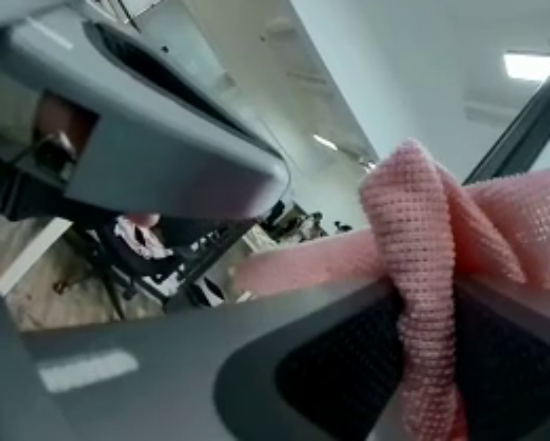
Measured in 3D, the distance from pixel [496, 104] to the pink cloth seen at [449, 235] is 3.71 metres.
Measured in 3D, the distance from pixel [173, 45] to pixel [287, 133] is 2.91 metres.
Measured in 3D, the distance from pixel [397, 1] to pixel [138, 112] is 2.98 metres.
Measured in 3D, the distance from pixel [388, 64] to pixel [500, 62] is 1.28 metres.
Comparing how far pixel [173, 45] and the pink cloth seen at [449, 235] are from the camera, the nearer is the pink cloth seen at [449, 235].
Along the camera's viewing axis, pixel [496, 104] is 2.74 metres out.
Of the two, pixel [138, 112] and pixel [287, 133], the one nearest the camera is pixel [138, 112].
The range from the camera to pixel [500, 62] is 2.38 metres.
